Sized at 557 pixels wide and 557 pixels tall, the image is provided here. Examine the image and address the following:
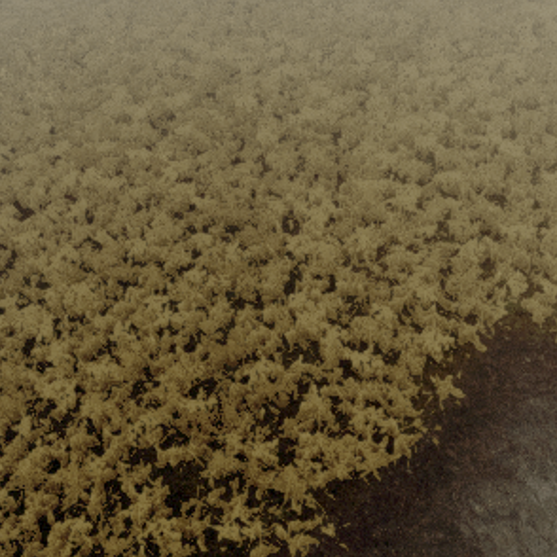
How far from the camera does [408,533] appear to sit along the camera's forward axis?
9.07m

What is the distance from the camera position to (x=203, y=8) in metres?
19.7

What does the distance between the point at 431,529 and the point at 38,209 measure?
10366 millimetres

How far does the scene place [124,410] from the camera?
10.3 m

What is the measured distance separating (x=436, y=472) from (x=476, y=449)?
71 cm

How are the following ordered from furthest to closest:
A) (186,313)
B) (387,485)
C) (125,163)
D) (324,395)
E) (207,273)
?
1. (125,163)
2. (207,273)
3. (186,313)
4. (324,395)
5. (387,485)

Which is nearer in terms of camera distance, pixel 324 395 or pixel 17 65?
pixel 324 395

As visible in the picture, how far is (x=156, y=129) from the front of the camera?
15.7 metres

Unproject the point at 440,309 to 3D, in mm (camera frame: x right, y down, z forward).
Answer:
(2816, 459, 11317)

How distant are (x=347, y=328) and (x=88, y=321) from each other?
4911 millimetres

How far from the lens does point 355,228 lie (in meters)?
12.8

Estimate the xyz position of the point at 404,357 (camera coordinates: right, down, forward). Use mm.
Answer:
(2009, 1196, 10530)

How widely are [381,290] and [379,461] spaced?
3.08 m

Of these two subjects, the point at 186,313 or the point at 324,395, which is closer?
the point at 324,395

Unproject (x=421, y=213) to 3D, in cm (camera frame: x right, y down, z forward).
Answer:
(282, -139, 1246)

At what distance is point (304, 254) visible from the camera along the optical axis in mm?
12165

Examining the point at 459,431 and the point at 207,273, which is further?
the point at 207,273

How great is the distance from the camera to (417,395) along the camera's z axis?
10.3 metres

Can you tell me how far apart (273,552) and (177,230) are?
630 centimetres

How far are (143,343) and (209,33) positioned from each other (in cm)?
1142

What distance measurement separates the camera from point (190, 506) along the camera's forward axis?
30.9 feet

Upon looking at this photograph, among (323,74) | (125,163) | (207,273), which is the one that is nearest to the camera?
(207,273)

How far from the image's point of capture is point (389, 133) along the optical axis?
14285 millimetres
